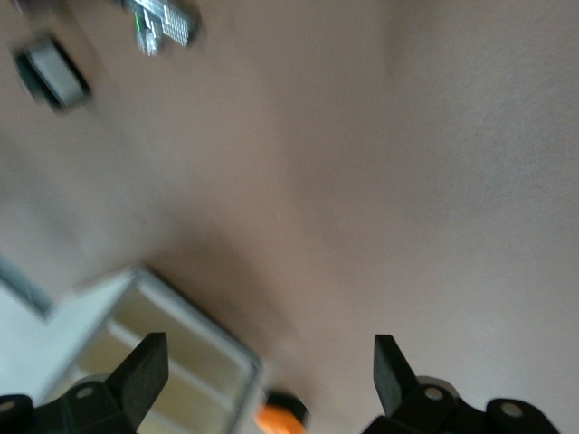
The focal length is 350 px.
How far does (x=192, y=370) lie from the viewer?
535 millimetres

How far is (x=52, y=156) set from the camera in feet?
1.324

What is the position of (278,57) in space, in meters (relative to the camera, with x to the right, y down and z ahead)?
(-0.009, -0.106, 0.226)

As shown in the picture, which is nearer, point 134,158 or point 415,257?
point 415,257

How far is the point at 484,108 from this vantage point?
202 millimetres

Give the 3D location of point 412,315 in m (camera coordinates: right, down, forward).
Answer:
(0.125, 0.098, 0.364)

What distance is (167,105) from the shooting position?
287 millimetres

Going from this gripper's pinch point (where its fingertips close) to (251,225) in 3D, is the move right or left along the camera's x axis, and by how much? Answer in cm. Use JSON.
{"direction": "left", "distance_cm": 3.2}

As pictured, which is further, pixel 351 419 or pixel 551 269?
pixel 351 419

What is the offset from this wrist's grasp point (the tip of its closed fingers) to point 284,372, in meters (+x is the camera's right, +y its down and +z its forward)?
(-0.004, 0.206, 0.455)

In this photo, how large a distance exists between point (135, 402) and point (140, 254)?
1.350ft

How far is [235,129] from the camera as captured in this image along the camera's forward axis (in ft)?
0.917

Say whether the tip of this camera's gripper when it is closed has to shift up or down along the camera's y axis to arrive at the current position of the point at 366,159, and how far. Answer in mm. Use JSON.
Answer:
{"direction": "up", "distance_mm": 107}

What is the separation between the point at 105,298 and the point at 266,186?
0.305m

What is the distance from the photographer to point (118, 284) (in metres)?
0.487

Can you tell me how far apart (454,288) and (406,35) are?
222mm

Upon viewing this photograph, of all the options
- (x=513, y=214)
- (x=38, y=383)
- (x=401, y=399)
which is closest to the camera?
(x=401, y=399)

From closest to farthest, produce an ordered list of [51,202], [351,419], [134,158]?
[134,158] < [51,202] < [351,419]

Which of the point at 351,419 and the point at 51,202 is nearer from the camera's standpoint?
the point at 51,202

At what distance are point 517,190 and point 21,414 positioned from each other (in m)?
0.269

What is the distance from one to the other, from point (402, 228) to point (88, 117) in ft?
1.010

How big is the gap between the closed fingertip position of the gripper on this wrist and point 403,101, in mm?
166

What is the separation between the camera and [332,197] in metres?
0.292

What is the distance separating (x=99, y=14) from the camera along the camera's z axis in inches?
9.88

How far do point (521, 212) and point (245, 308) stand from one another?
1.197 ft

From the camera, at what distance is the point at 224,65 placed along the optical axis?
9.58 inches

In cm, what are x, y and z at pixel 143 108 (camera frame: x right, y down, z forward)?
(-12.8, -9.7, 29.9)
